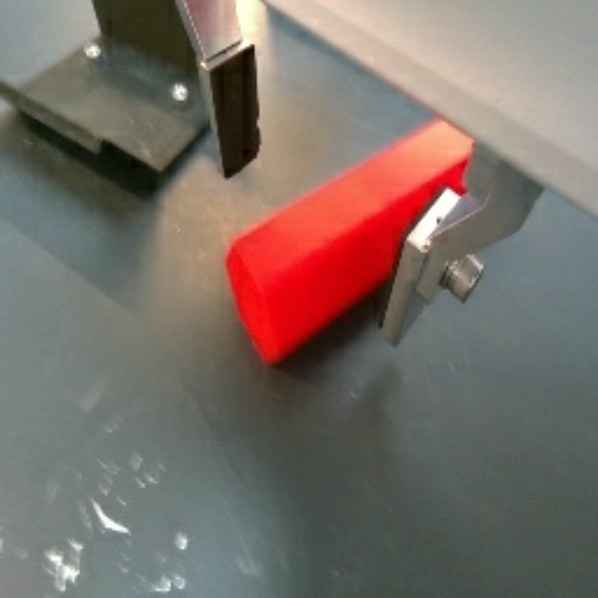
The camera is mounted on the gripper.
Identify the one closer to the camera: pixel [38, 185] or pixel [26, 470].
pixel [26, 470]

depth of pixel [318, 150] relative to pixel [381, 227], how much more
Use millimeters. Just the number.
77

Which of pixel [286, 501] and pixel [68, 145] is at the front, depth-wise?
pixel [286, 501]

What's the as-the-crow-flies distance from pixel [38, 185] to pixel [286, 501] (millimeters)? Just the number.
182

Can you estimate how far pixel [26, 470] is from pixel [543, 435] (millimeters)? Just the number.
190

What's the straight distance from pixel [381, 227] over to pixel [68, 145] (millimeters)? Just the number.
187

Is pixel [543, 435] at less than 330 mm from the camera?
Yes

